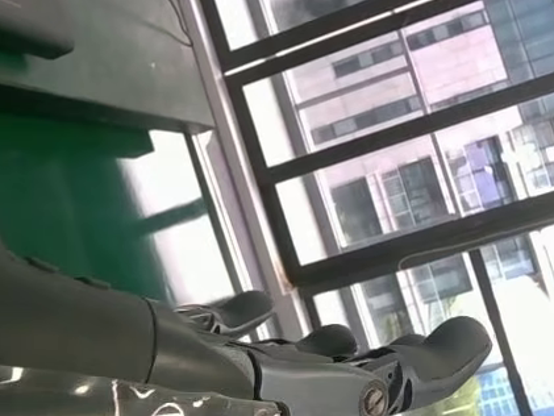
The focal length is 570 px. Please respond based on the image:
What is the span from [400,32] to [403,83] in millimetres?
240

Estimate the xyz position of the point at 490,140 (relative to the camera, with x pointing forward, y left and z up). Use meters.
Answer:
(2.522, -0.986, 0.313)

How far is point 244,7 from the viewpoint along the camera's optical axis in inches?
112.96

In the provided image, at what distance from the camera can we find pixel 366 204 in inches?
108.57

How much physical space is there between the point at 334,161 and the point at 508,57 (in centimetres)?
94.5

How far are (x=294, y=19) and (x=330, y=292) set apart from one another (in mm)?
1391

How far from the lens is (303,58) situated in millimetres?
2794

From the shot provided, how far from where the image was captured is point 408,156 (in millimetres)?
2662

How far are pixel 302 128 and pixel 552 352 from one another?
5.350ft

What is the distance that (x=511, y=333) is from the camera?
266.3cm

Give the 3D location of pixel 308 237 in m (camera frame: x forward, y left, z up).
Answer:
(2.877, -0.167, -0.148)

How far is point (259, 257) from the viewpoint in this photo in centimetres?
282.2

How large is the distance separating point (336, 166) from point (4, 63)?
2.417m

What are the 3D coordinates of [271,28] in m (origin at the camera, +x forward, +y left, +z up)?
(2.836, 0.020, 0.902)

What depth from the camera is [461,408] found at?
2801 millimetres

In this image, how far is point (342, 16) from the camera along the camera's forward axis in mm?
2690

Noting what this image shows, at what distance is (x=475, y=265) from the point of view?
8.821 feet

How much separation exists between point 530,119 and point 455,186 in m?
0.453
